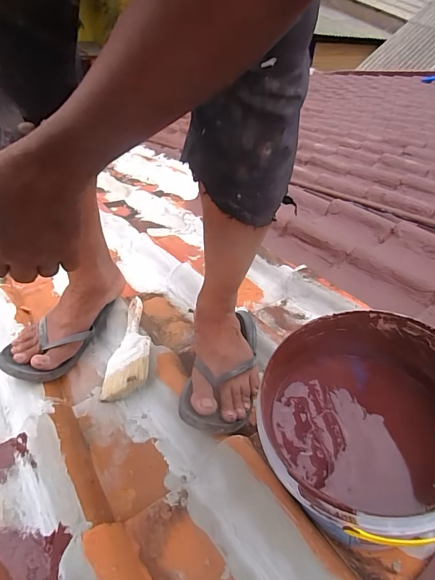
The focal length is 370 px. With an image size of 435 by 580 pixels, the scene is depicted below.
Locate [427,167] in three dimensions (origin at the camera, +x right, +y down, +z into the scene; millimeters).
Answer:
(836, -484, 1449)

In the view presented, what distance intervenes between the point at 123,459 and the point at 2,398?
26.5 centimetres

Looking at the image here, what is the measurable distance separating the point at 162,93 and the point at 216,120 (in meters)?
0.131

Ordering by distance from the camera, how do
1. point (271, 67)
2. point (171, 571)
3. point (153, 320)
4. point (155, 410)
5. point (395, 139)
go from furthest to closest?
point (395, 139), point (153, 320), point (155, 410), point (171, 571), point (271, 67)

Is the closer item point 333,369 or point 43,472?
point 333,369

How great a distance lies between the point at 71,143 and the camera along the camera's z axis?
30.8cm

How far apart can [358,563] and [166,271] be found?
2.354 feet

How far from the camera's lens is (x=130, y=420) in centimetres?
58.0

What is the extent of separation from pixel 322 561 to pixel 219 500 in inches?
5.37

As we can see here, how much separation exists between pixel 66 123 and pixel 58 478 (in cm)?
41.2

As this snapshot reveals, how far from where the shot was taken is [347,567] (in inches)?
14.42

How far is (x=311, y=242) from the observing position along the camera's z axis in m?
1.021

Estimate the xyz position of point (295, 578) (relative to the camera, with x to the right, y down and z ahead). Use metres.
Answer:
(0.079, 0.291, 0.361)

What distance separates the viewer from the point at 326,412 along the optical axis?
377 millimetres

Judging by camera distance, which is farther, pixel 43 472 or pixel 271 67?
pixel 43 472

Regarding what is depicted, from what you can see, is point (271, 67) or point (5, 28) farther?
point (5, 28)

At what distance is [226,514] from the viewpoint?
1.423 ft

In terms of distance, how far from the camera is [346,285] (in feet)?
2.903

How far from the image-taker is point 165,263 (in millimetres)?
963

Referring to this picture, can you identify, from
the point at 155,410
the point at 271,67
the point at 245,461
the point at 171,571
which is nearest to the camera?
the point at 271,67

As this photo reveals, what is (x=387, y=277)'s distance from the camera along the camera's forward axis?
81.8 centimetres

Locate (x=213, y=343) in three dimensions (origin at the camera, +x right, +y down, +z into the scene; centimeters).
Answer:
(-0.6, 8.2, 57.4)

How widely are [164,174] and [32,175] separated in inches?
53.07
